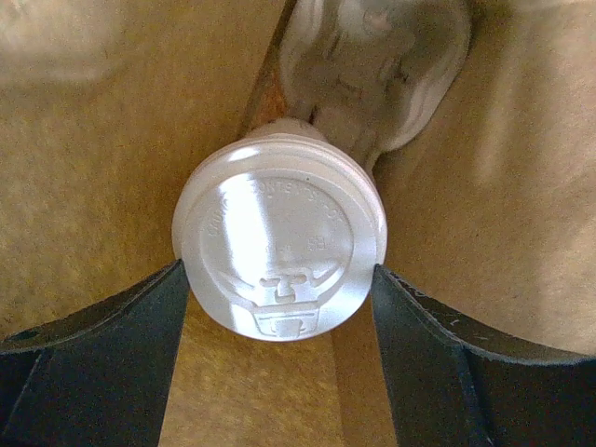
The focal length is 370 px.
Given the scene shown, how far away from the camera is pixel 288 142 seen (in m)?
0.130

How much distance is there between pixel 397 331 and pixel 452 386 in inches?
1.52

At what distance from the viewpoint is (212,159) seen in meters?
0.133

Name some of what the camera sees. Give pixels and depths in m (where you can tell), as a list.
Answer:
- paper bag (101, 158)
- takeout coffee (279, 243): 0.140 m

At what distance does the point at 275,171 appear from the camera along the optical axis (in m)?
0.128

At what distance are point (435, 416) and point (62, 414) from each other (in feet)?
0.248

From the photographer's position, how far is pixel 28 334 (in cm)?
7.4

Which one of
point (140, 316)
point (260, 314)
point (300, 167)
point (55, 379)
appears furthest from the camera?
point (260, 314)

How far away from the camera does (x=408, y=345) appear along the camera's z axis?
0.099 metres

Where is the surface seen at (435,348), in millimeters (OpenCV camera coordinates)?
(30, 27, 79)

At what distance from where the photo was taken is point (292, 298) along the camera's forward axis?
0.484 ft

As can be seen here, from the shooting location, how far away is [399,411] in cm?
10.7

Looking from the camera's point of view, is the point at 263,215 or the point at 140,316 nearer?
the point at 140,316

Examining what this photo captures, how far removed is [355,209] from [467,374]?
0.078 m

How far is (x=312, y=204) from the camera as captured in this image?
13.4cm

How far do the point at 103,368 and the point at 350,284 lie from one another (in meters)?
0.092

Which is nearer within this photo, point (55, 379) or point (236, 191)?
point (55, 379)

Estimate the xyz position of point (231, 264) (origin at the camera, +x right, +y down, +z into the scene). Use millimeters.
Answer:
(-25, 15, 142)
